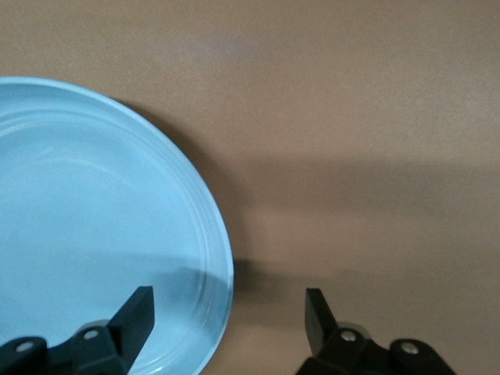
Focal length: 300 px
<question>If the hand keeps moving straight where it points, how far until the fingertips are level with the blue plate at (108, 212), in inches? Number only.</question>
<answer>0.4</answer>
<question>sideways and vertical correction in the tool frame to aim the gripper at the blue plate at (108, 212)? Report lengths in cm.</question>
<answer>left by 6.9; up by 4.5</answer>
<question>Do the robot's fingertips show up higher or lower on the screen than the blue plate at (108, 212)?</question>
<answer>lower</answer>
